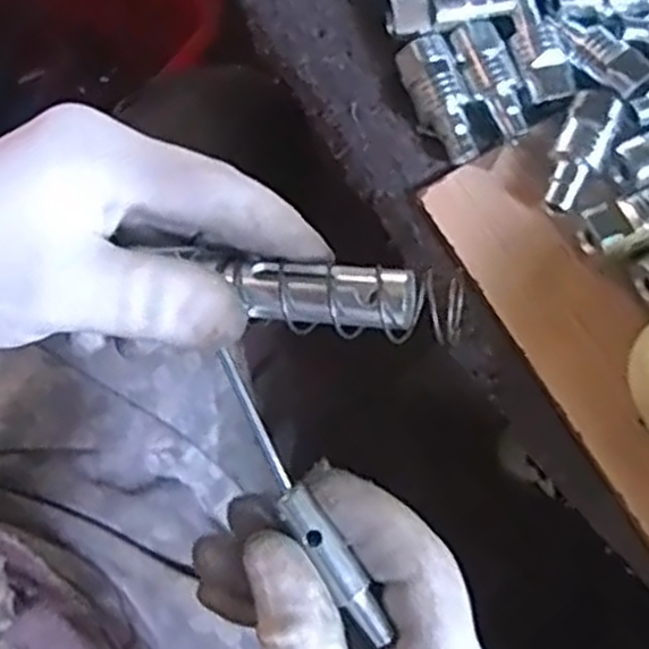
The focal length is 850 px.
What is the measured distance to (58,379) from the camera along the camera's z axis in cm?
44.5

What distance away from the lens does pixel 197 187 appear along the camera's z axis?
0.252 meters

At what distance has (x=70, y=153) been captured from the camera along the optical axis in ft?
0.810

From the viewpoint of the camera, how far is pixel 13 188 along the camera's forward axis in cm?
24.2

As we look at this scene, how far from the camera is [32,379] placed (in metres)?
0.440

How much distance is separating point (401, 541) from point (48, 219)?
0.139 metres

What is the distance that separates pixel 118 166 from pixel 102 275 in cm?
3.5

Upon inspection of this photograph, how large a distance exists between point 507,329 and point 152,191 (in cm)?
15.0

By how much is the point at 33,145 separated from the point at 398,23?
0.166 meters

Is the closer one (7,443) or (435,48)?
(435,48)

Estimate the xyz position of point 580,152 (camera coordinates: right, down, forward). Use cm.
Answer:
(9.9, -6.7, 32.7)

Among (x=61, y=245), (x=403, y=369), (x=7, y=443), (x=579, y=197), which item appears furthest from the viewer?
(x=403, y=369)

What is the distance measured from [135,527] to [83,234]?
0.251m

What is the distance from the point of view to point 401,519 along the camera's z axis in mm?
261

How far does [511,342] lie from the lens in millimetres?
332

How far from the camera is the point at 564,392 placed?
0.326 meters

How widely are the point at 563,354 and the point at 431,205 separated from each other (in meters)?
0.075

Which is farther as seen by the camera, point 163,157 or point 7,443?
point 7,443

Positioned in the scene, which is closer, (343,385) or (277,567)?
(277,567)

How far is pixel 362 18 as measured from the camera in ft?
1.156

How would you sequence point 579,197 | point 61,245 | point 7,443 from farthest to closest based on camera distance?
1. point 7,443
2. point 579,197
3. point 61,245

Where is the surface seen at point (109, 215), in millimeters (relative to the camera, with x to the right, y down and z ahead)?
(-65, -33, 252)

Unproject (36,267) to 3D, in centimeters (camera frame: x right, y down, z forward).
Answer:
(-8.1, -1.6, 23.6)
